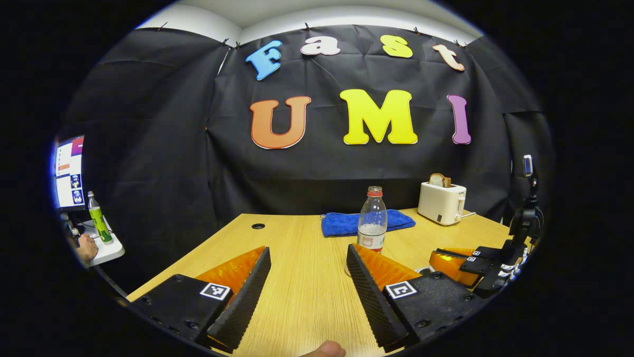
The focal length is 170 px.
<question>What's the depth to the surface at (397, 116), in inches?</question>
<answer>Depth: 24.7 inches.</answer>
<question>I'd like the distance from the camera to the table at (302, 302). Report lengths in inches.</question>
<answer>It's 8.5 inches away.</answer>
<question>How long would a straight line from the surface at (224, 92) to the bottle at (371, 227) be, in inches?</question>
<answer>Estimated: 36.9 inches.</answer>
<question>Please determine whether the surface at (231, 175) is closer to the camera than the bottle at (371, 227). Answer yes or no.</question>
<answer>No</answer>
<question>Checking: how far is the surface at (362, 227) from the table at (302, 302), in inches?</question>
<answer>They're about 7.7 inches apart.</answer>
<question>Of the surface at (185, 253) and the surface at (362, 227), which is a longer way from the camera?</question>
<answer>Looks like the surface at (185, 253).</answer>
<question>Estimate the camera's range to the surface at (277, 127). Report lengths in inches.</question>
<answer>About 27.3 inches from the camera.</answer>
